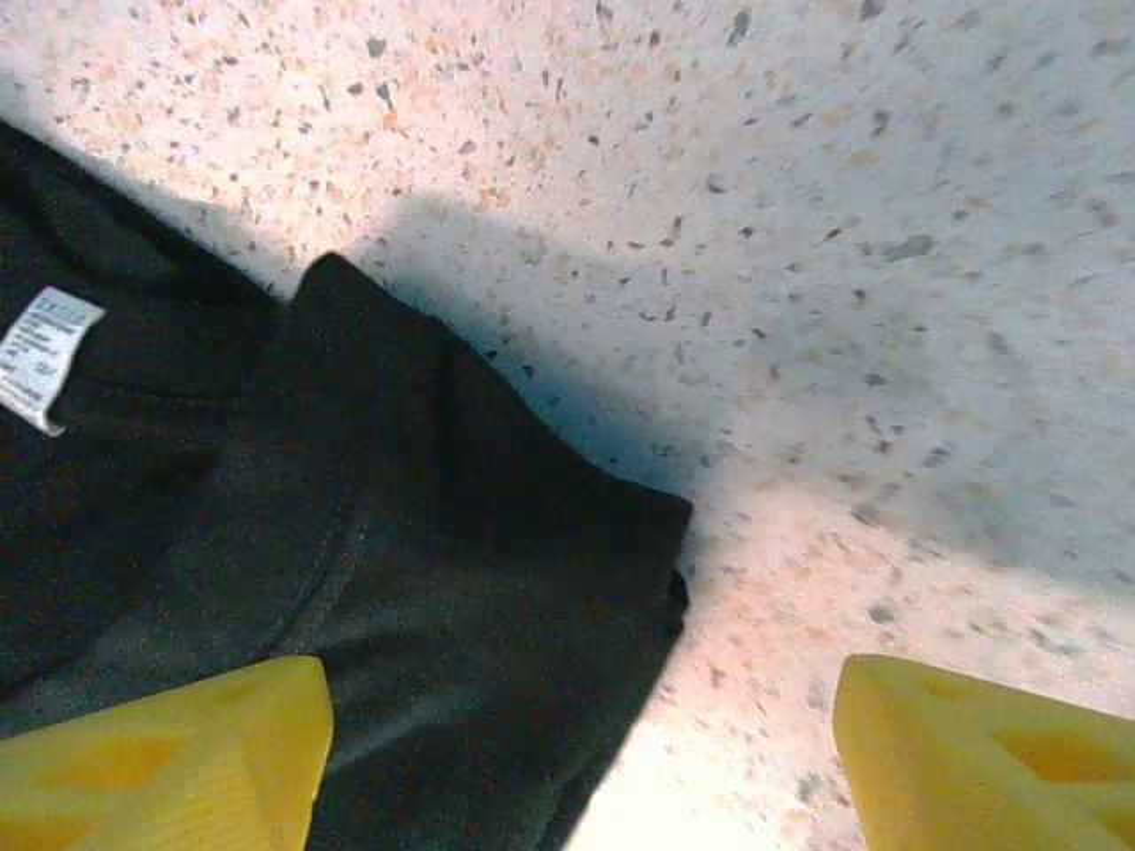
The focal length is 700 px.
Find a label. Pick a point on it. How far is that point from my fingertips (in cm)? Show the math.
Where the fingertips would meet: pixel (580, 690), depth ≈ 9.3 cm
Label: pixel (41, 341), depth ≈ 14.3 cm
Ahead = object depth - fingertip depth = 14.3 - 9.3 = 5.0 cm
Right of the fingertips ≈ -11.2 cm
Down from the fingertips ≈ -5.4 cm
Straight-line distance = sqrt(ahead^2 + right^2 + down^2) = sqrt(5.0^2 + (-11.2)^2 + (-5.4)^2) = 13.4 cm
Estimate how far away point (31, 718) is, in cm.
14.7
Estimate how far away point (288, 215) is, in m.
0.149
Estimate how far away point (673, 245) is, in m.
0.122
